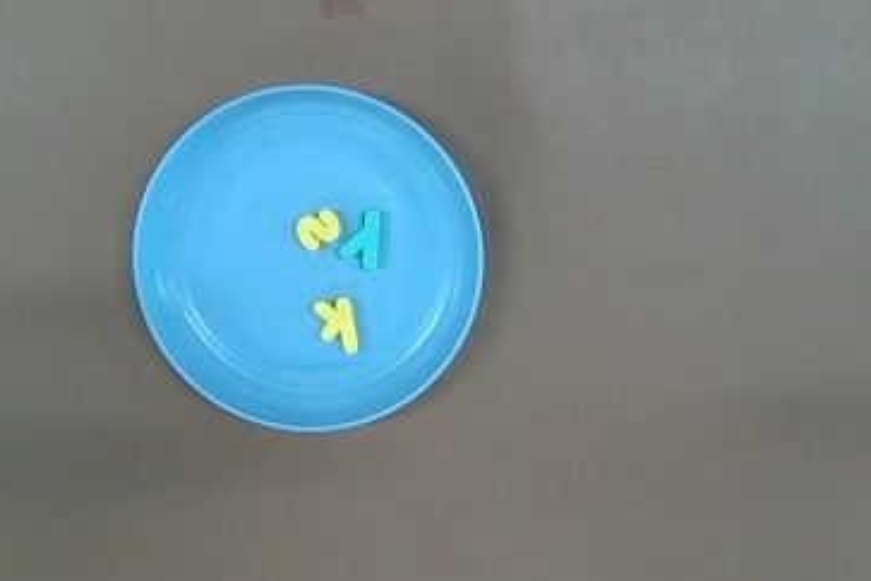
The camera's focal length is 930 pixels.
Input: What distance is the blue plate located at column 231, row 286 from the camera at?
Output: It's about 54.6 centimetres away.
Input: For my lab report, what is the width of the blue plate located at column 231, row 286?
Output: 19.7 centimetres or so.
